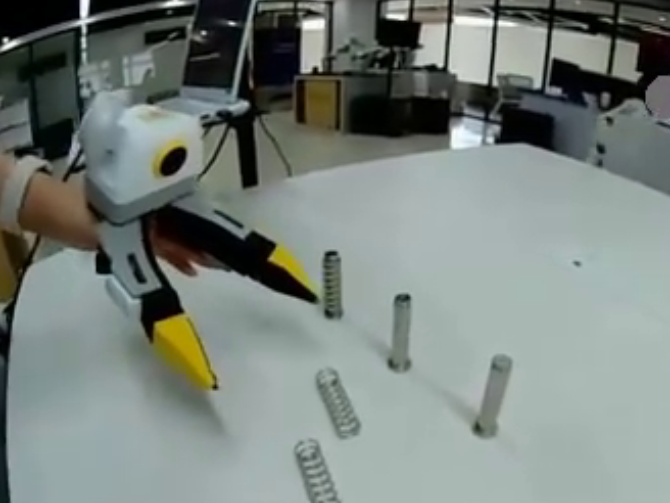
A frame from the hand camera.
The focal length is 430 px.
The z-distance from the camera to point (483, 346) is 32.1 centimetres.
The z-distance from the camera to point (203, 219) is 30.5 centimetres.
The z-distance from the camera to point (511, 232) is 53.0 centimetres.
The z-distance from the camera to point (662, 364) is 28.4 centimetres.
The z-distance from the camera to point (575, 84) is 433.5 centimetres.
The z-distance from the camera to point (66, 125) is 503.6 centimetres.
